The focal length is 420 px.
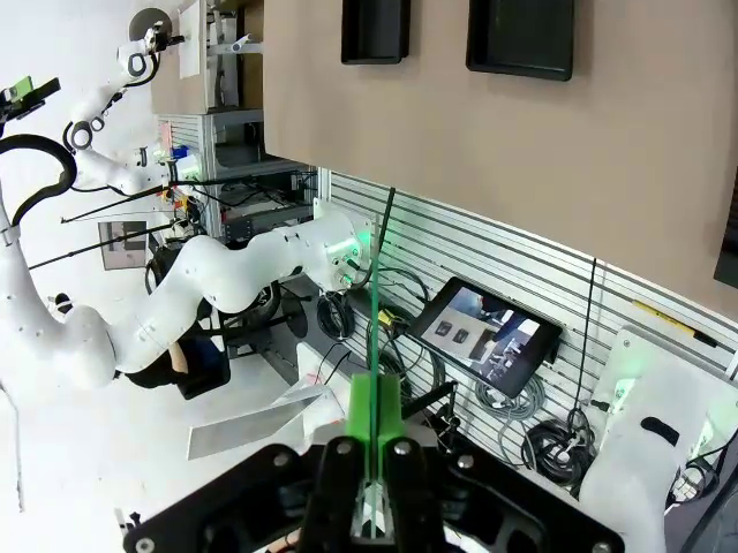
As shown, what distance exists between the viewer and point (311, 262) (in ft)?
3.093

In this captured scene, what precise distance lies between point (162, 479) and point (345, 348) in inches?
82.75

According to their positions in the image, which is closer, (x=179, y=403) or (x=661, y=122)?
(x=661, y=122)

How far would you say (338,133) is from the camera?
72.5cm

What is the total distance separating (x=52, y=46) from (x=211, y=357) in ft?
8.580

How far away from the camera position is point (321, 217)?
1.001 meters

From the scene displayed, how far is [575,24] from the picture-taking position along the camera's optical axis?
35.1 cm

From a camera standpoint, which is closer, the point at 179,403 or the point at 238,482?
the point at 238,482

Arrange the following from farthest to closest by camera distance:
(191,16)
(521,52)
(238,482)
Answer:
1. (191,16)
2. (521,52)
3. (238,482)

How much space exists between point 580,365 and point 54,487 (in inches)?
124.77

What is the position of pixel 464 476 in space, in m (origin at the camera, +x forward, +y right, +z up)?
(0.094, 0.024, -0.047)

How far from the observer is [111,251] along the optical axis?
2.571m

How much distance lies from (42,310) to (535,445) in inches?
38.33

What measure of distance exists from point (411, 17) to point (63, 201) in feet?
9.174

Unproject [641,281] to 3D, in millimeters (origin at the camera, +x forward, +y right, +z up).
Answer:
(499, 388, 8)

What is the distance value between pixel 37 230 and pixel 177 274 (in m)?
2.397

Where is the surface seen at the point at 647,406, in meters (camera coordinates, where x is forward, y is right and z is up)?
(0.440, 0.366, -0.156)

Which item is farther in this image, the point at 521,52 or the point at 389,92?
the point at 389,92

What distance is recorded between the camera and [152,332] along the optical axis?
750 mm

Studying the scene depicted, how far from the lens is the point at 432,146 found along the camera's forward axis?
0.569 m

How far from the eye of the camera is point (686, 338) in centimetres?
45.8

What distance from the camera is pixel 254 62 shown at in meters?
1.876

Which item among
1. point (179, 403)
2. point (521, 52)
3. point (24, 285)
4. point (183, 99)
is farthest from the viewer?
point (179, 403)
